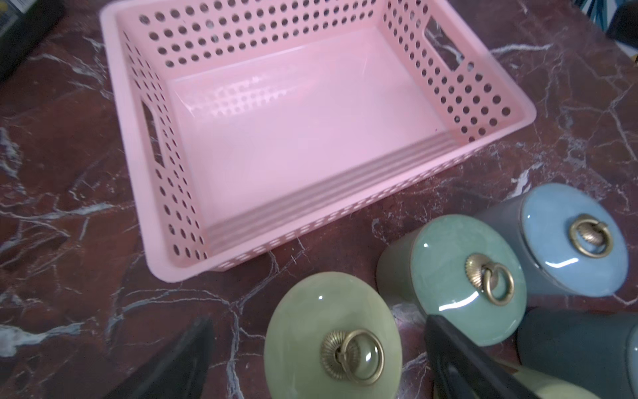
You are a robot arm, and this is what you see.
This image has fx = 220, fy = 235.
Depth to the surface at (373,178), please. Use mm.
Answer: Around 263 millimeters
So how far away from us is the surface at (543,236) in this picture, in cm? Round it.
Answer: Around 16 centimeters
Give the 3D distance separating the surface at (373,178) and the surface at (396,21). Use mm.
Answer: Around 215 millimeters
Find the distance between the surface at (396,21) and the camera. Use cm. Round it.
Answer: Around 31 centimeters
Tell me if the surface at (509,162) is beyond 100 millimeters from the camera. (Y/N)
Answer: Y
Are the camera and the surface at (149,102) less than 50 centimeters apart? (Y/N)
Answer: Y
